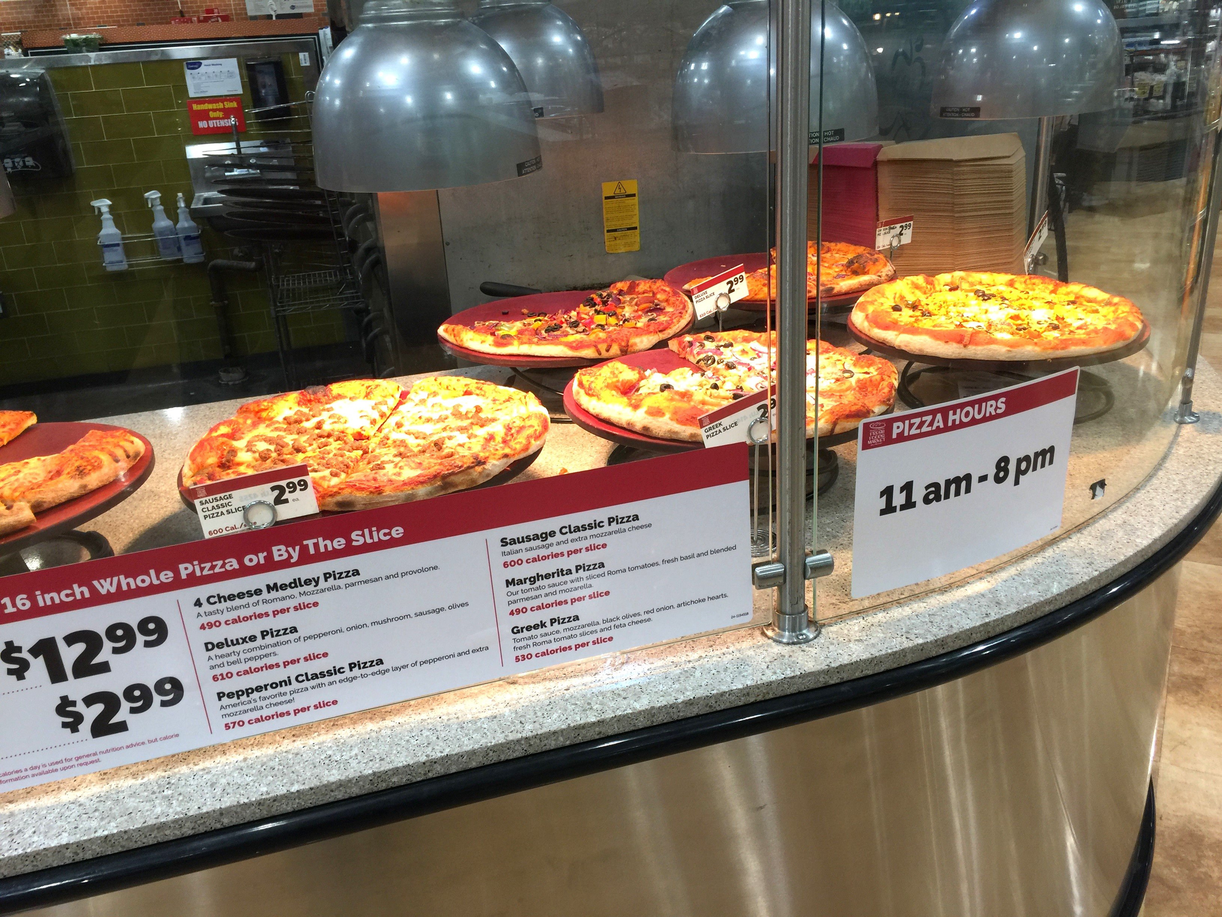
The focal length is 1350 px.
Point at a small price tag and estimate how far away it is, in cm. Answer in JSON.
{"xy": [254, 500], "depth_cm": 145.2}
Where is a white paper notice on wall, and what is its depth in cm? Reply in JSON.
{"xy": [959, 482], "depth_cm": 164.6}
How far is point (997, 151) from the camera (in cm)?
190.5
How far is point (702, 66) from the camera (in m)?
1.719
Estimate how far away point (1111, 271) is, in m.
2.025
